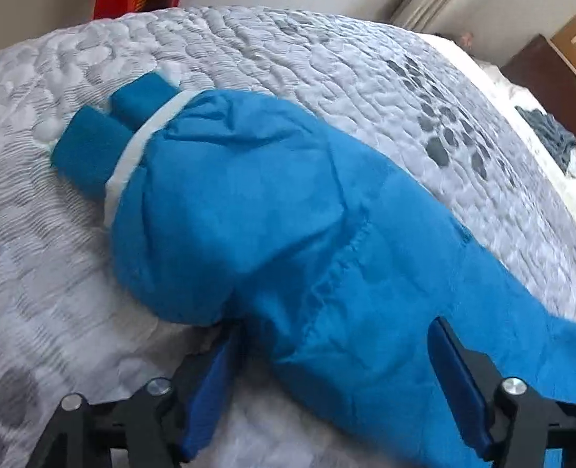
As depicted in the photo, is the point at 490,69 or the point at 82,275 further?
the point at 490,69

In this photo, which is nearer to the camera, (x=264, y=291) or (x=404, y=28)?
(x=264, y=291)

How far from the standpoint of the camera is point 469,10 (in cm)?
180.9

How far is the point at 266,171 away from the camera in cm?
12.2

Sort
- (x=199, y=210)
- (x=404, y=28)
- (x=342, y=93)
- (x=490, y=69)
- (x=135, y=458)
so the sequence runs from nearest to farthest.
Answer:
(x=135, y=458) < (x=199, y=210) < (x=342, y=93) < (x=404, y=28) < (x=490, y=69)

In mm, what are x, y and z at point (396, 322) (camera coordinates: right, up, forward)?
(44, -37, 127)

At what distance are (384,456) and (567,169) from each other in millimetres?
2390

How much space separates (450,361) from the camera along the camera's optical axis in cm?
8.9

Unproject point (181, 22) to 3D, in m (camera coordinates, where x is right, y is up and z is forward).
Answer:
(-0.107, 0.195, 0.248)

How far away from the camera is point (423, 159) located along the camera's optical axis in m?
0.270

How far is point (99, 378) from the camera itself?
107mm

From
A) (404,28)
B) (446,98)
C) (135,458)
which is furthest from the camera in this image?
(404,28)

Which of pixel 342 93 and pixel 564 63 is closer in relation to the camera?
pixel 342 93

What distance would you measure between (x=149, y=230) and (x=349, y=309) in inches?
3.11

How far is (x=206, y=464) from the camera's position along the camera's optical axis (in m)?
0.105

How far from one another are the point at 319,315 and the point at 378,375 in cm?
3.6

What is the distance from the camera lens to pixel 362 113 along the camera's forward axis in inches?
10.47

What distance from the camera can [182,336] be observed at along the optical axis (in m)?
0.128

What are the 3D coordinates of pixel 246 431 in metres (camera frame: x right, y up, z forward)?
(-0.020, -0.084, 0.121)

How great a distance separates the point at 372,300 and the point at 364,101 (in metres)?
0.215

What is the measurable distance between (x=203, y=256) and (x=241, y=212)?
2.0 cm

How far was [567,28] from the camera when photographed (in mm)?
1433

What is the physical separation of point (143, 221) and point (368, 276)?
0.089 meters
